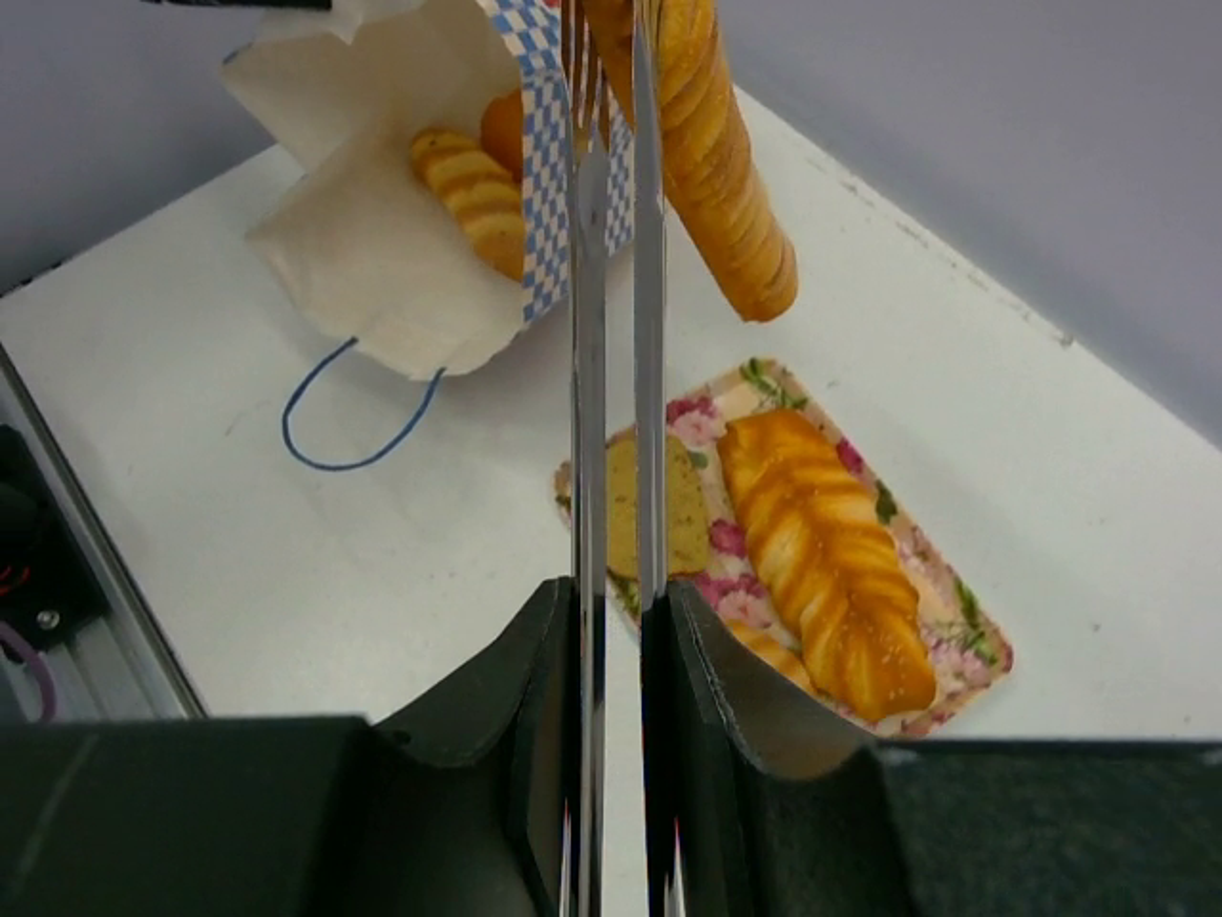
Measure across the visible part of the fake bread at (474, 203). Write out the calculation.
True span: about 6.0 cm
Edge pixels: (455, 219), (510, 176)
Span in pixels = sqrt((510 - 455)^2 + (219 - 176)^2) = 70 px
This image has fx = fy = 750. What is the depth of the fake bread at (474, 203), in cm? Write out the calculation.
Depth = focal length * true span / span in pixels = 750 * 6.0 / 70 = 64.3 cm
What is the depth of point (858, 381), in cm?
60.7
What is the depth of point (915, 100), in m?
0.63
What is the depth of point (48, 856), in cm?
3.0
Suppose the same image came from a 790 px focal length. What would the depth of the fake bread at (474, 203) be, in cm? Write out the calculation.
Depth = focal length * true span / span in pixels = 790 * 6.0 / 70 = 67.7 cm
